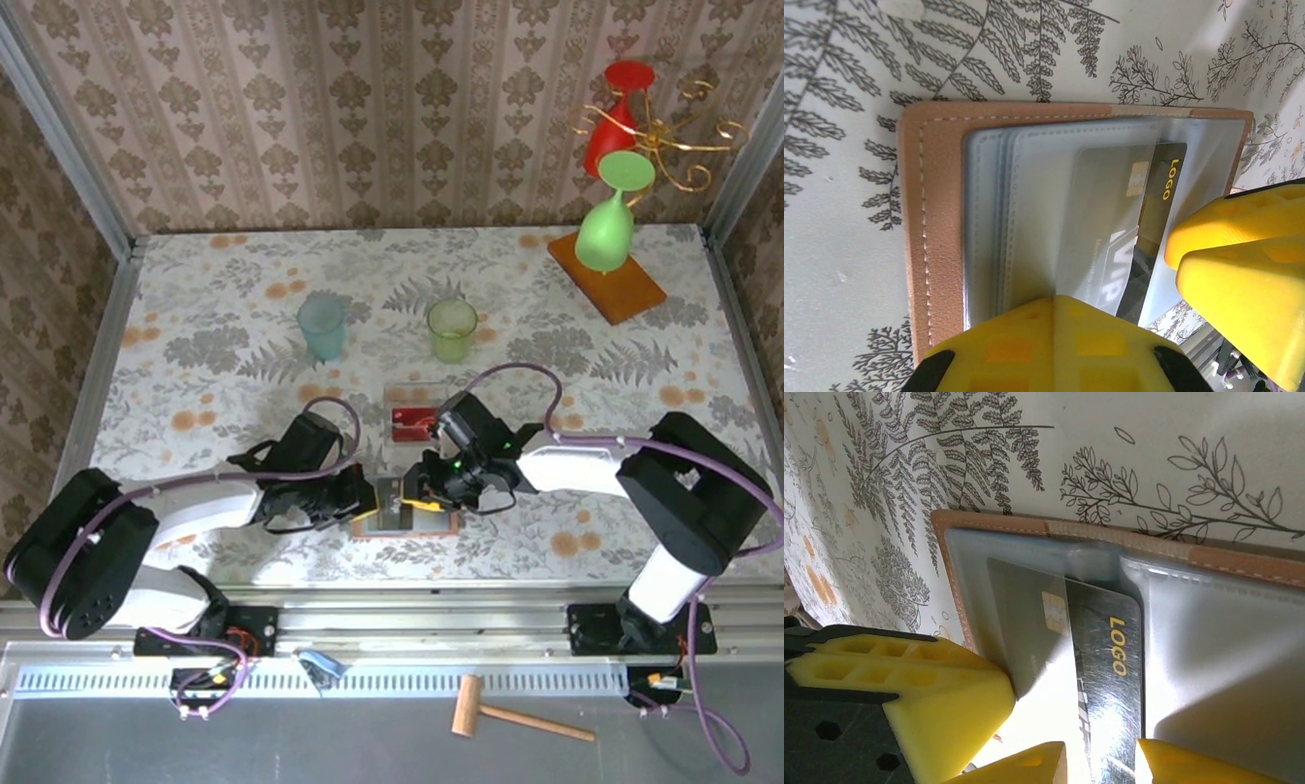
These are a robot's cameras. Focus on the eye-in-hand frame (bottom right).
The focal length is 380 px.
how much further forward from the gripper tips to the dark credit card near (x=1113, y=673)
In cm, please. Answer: 0.9cm
